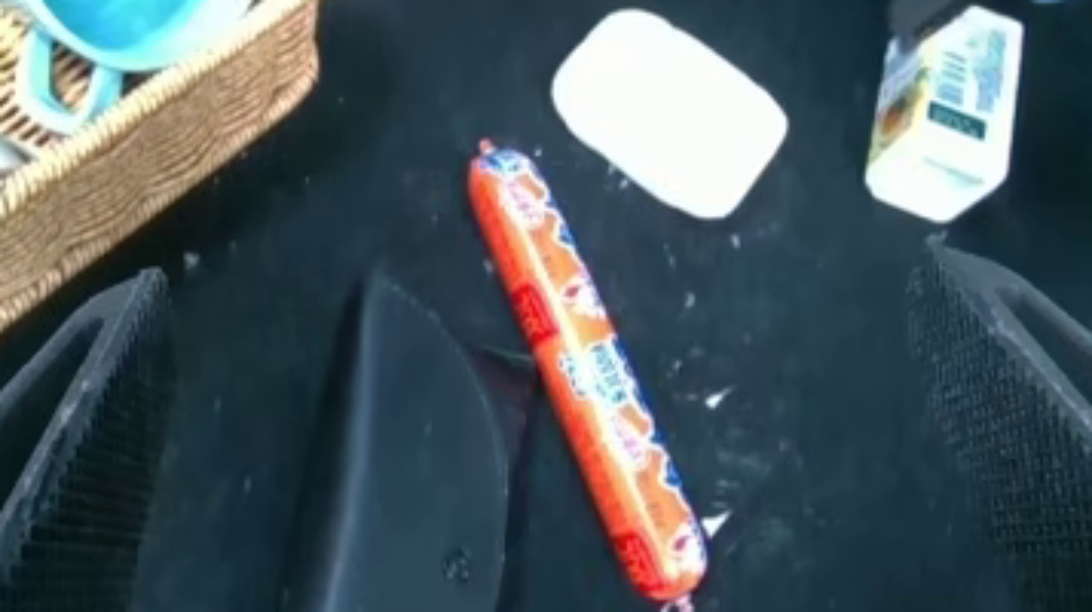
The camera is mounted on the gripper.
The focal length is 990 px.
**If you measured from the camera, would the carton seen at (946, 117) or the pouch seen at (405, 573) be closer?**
the pouch

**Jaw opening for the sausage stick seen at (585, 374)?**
0.027 metres

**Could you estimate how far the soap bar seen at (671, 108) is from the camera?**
0.389 metres

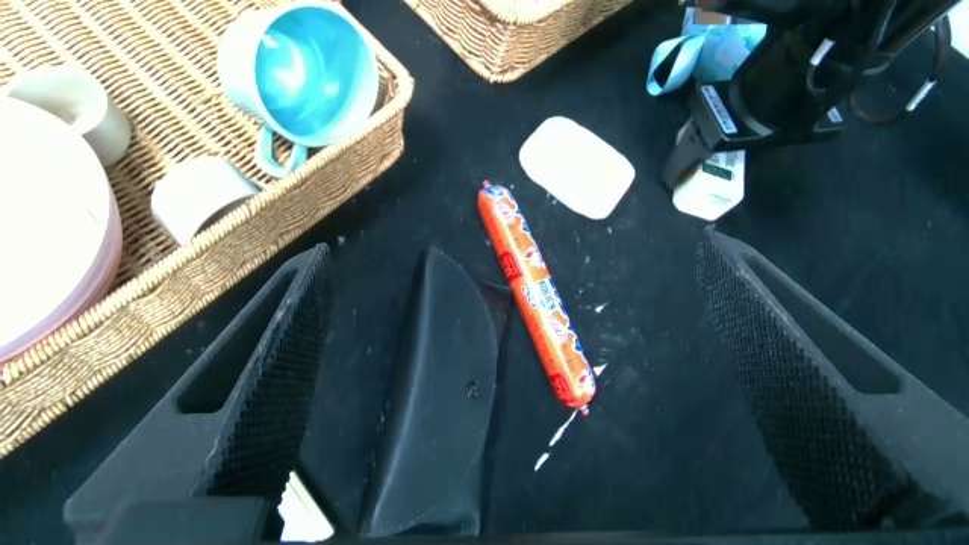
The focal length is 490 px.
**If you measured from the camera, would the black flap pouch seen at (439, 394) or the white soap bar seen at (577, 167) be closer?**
the black flap pouch

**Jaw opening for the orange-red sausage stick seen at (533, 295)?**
0.027 metres

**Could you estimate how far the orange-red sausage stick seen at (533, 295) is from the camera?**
0.327 metres

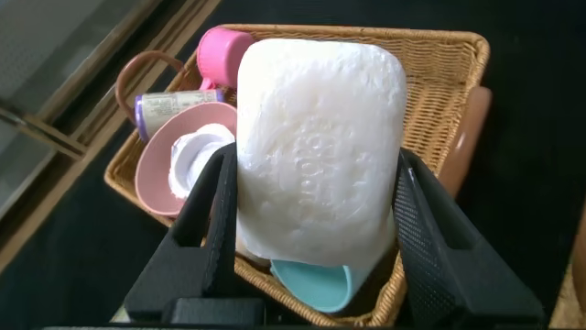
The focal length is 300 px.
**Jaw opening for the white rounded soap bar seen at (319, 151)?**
0.062 metres

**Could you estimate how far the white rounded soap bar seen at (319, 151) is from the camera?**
0.113 metres

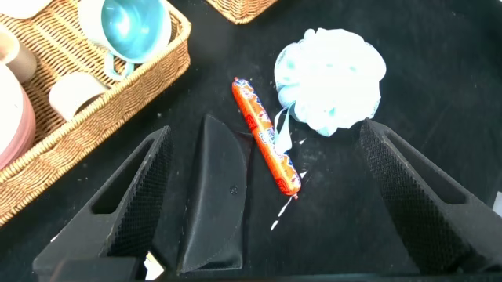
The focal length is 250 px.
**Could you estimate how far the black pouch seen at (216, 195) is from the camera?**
0.268 metres

